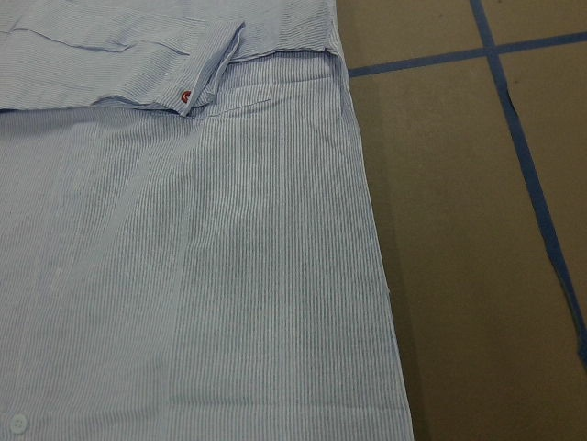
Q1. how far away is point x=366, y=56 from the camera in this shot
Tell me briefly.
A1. 39.5cm or so.

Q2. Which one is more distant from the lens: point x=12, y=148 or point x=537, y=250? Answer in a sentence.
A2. Point x=12, y=148, it's more distant.

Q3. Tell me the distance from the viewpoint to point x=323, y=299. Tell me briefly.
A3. 30.9cm from the camera.

